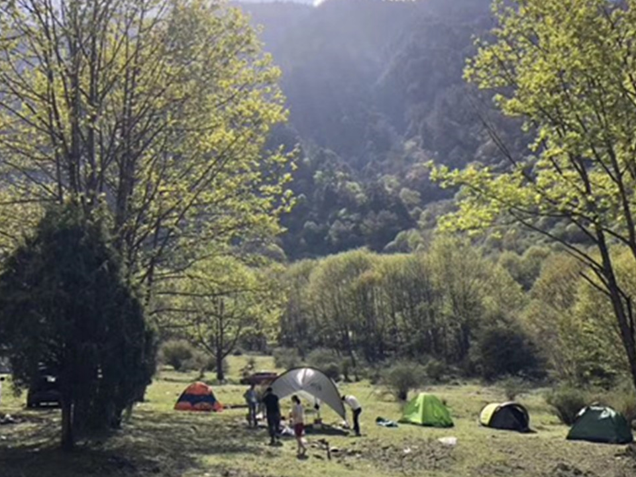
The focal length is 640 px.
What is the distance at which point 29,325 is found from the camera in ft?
37.7

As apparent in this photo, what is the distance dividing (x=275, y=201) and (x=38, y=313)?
11.7m

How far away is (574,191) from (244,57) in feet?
40.6

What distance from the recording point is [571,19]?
13.0m

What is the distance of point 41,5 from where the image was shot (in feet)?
59.9

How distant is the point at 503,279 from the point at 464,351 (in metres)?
8.31

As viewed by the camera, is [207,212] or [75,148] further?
[207,212]

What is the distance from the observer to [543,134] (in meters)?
14.0

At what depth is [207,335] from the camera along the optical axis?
4949 cm

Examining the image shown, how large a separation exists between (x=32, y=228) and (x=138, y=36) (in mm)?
8442

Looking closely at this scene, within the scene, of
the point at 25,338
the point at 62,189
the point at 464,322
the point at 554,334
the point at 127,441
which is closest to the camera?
the point at 25,338

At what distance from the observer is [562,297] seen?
48.4 meters

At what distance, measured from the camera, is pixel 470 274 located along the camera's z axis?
6746 cm

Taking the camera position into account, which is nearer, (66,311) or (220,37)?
(66,311)

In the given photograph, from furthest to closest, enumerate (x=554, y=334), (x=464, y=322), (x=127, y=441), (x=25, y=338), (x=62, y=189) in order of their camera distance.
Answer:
(x=464, y=322)
(x=554, y=334)
(x=62, y=189)
(x=127, y=441)
(x=25, y=338)

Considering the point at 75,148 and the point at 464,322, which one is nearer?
the point at 75,148

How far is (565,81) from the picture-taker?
13676mm

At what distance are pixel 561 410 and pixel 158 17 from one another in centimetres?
2301

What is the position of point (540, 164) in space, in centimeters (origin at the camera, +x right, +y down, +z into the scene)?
(514, -171, 1491)

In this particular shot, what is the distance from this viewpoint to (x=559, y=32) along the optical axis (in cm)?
1331

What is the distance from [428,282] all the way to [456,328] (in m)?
10.1

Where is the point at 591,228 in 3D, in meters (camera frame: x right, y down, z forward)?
(6.36, -0.22, 14.96)

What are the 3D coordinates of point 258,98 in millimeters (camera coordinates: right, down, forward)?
(-2032, -4796, 21930)
